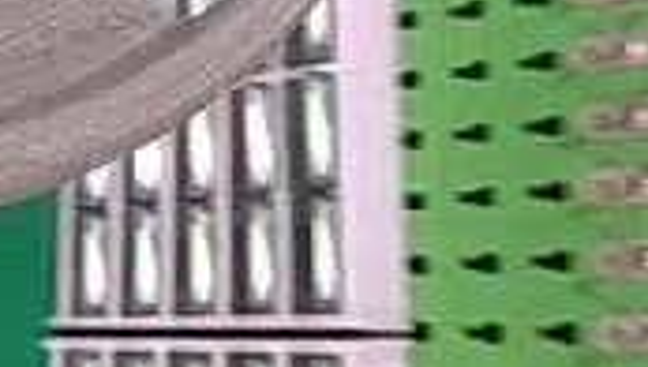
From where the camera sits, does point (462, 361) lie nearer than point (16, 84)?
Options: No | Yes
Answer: No
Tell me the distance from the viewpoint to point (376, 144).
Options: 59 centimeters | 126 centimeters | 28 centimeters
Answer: 59 centimeters
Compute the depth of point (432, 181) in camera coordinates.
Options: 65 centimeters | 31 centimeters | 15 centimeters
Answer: 65 centimeters
